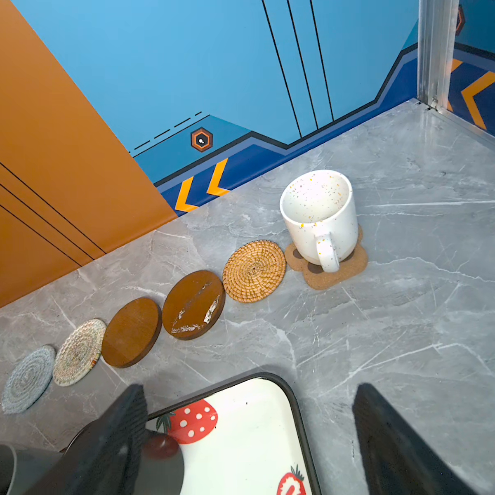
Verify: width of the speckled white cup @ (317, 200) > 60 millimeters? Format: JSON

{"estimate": true}

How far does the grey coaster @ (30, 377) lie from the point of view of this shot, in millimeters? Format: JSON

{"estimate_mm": 489}

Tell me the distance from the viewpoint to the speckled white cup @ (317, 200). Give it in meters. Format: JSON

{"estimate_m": 0.401}

